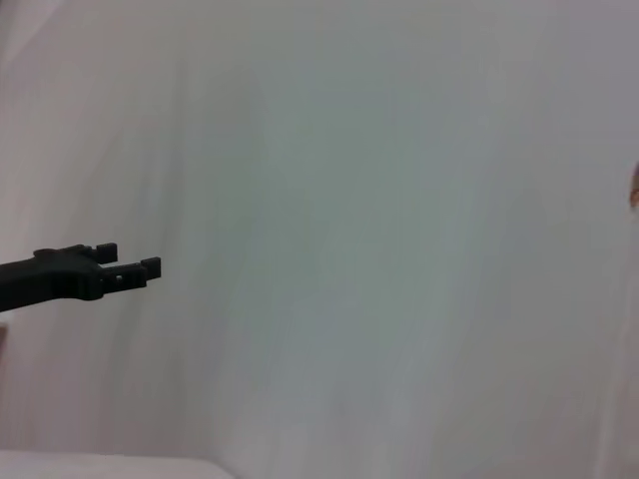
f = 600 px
Operator: How far off is the spot at column 111, row 279 from whoever took this picture? I need it in inches.
Robot: 16.8 in.
Operator: How far off is the spot at column 82, row 315 from whoever took this picture? I need it in inches.
Robot: 39.1 in.
Operator: How far off is the spot at column 250, row 260 from whoever took this picture? I need it in inches.
Robot: 29.6 in.
